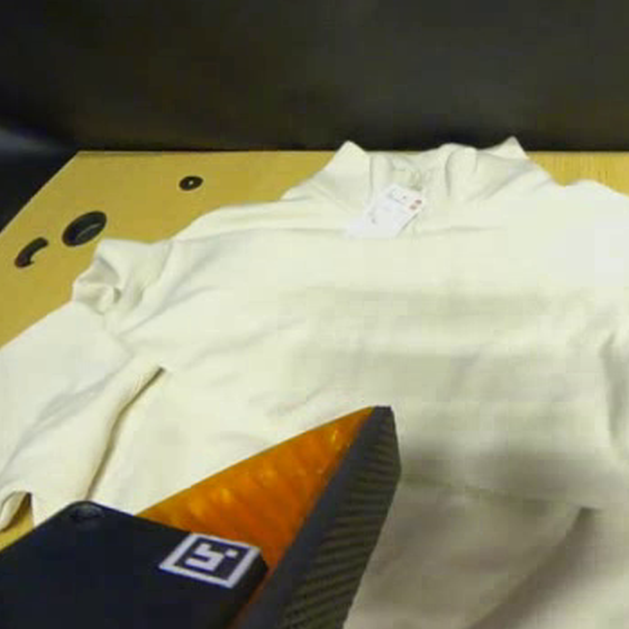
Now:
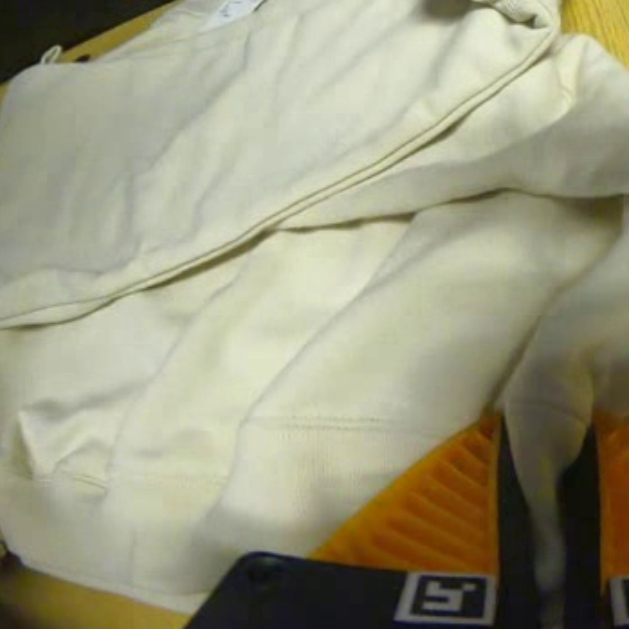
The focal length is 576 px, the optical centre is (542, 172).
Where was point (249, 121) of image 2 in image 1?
[411, 375]
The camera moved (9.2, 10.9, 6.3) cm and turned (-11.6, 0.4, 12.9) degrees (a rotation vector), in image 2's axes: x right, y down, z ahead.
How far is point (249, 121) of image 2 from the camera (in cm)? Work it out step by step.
Match in image 1: (411, 375)
Lens distortion: too large to triangulate
Estimated depth ~ 25.7 cm
